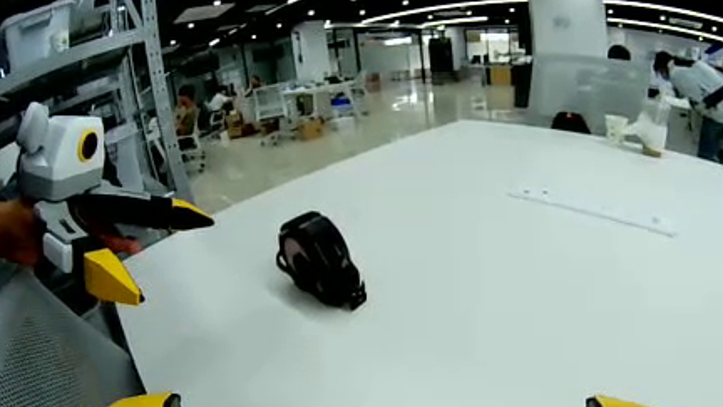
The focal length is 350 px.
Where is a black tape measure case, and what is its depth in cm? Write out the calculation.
Pixel: (315, 255)
Edges: (284, 224), (362, 302)
Size in pixels = sqrt((362 - 284)^2 + (302 - 224)^2) = 110 px
Actual size: about 11.6 cm
Distance from the camera = focal length * actual size / size in pixels = 350 * 11.6 / 110 = 36.9 cm
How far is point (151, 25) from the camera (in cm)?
76.7
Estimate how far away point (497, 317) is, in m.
0.317
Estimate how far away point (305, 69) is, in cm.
515.5
